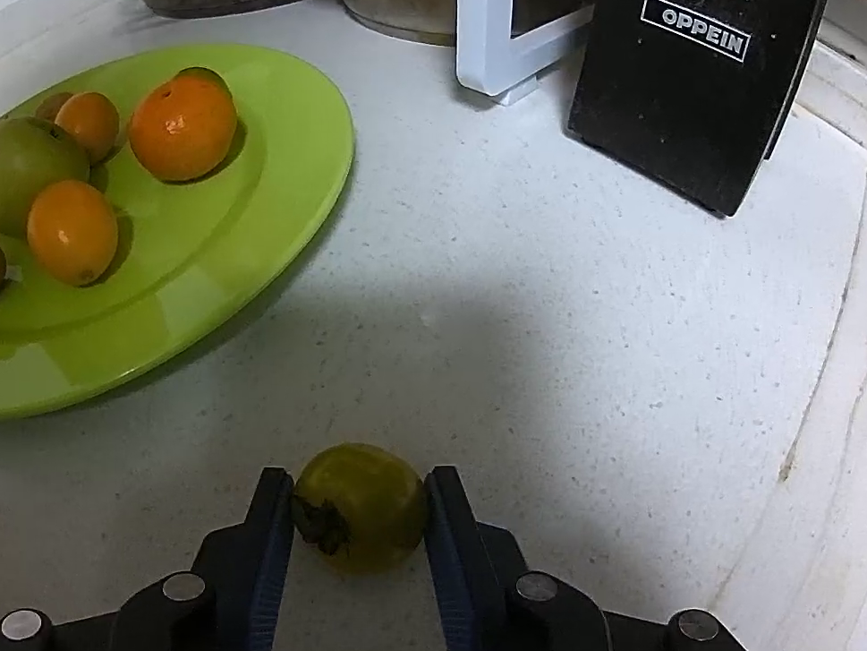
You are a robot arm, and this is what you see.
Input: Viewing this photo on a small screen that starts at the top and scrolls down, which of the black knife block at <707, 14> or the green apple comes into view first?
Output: the black knife block
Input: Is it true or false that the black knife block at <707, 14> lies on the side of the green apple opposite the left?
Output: true
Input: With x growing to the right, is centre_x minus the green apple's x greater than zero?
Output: yes
